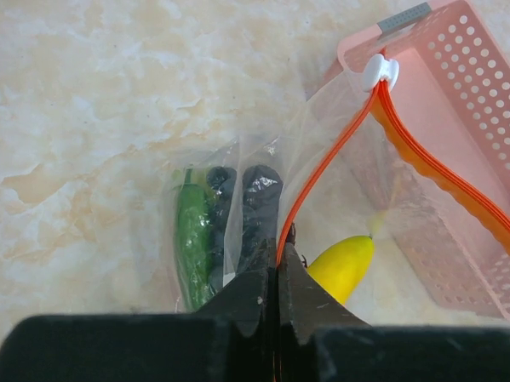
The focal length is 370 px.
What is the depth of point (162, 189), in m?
0.320
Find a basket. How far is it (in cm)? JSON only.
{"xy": [454, 91], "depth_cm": 46.4}
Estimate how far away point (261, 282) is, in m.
0.098
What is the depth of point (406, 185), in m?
0.344
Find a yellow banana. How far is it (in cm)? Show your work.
Location: (338, 268)
Edge pixels: (330, 247), (362, 278)
Size in pixels = sqrt((362 - 330)**2 + (278 - 247)**2) = 45 px
Actual size ~ 3.0 cm
Distance from the camera = focal length * actual size / size in pixels = 370 * 3.0 / 45 = 24.7 cm
